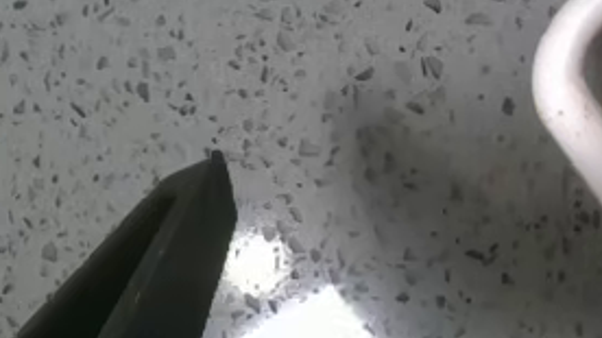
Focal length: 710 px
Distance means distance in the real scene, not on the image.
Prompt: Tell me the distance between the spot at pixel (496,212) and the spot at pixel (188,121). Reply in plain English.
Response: From the spot at pixel (496,212) to the spot at pixel (188,121) it is 0.08 meters.

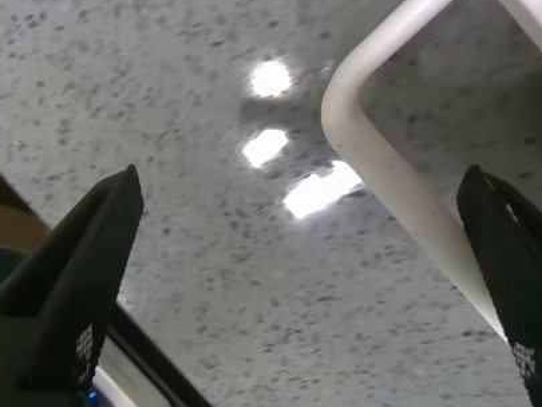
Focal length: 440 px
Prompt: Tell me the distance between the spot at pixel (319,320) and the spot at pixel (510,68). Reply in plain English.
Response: From the spot at pixel (319,320) to the spot at pixel (510,68) it is 0.12 meters.

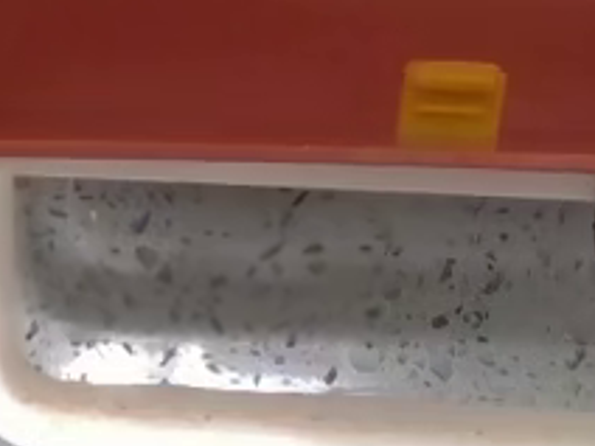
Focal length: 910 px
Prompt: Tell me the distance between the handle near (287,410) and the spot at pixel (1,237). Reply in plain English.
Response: From the handle near (287,410) to the spot at pixel (1,237) it is 0.06 meters.

